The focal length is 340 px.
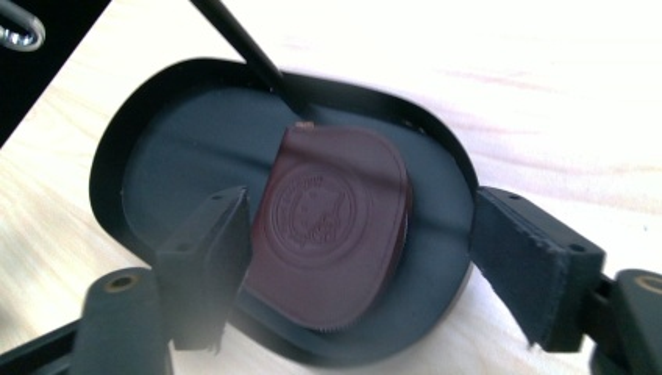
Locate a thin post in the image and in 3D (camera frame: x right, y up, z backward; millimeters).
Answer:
(242, 47), at (-49, 78, -189)

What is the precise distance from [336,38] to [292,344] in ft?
0.730

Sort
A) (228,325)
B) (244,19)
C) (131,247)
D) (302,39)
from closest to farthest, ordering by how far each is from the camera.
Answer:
1. (228,325)
2. (131,247)
3. (302,39)
4. (244,19)

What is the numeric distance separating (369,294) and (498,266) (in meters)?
0.081

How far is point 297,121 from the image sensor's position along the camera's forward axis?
9.78 inches

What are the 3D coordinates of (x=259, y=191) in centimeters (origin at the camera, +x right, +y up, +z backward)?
(-4.9, -0.3, -23.8)

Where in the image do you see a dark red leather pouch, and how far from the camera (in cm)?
[328,227], 17.6 cm

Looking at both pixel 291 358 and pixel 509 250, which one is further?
pixel 291 358

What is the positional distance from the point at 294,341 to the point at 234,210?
131 millimetres

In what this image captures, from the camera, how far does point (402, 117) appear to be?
21.1cm

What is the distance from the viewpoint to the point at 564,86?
19.2 cm

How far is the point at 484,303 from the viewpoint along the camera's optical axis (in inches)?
6.56

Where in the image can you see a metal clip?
(21, 32)

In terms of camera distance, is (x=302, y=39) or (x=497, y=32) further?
(x=302, y=39)

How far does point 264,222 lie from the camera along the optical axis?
19.1 centimetres

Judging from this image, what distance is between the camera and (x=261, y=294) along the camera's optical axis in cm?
17.9

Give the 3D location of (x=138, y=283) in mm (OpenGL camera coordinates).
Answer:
(-36, -18, -64)

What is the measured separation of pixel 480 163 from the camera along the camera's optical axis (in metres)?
0.193

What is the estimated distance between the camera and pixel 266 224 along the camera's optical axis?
190mm

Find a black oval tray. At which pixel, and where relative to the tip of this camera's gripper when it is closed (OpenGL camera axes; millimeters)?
[172,157], offset (-142, 32, -172)

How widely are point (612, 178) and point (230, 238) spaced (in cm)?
18.5
